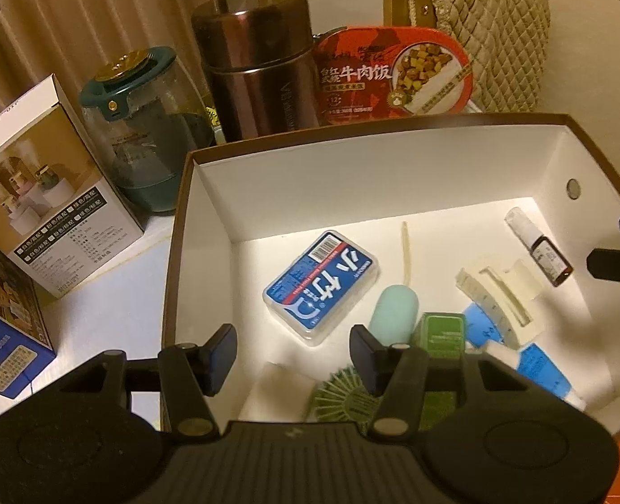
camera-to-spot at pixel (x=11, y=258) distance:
23 centimeters
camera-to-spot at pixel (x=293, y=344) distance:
26 centimeters
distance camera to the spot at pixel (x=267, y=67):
26 centimeters
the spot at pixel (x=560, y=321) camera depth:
24 centimeters
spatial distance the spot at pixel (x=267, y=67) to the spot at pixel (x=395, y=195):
16 centimeters
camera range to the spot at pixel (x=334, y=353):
26 centimeters
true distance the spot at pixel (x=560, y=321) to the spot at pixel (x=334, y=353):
22 centimeters
